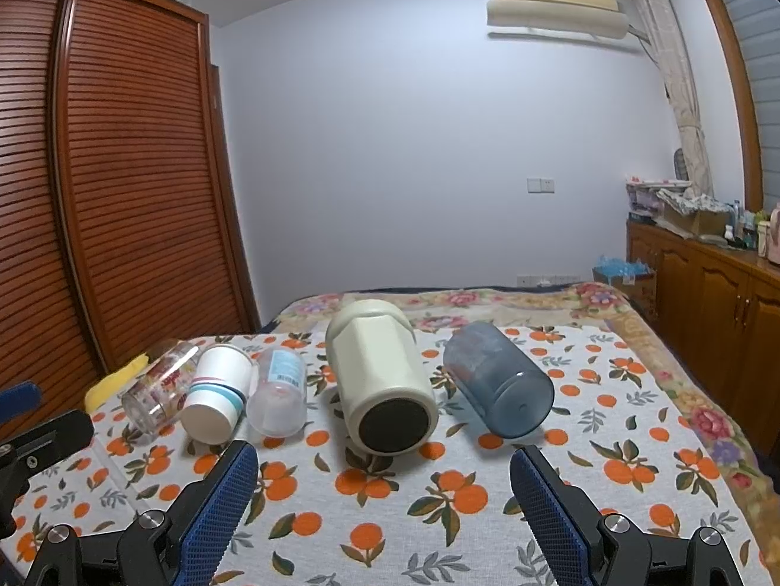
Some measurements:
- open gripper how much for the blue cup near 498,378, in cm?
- 6 centimetres.
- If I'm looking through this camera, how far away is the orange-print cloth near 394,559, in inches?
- 8 inches.
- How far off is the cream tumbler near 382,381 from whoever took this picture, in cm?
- 25 centimetres.
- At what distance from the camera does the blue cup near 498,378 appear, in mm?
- 271 millimetres.
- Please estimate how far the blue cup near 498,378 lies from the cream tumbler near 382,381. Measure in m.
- 0.09 metres.
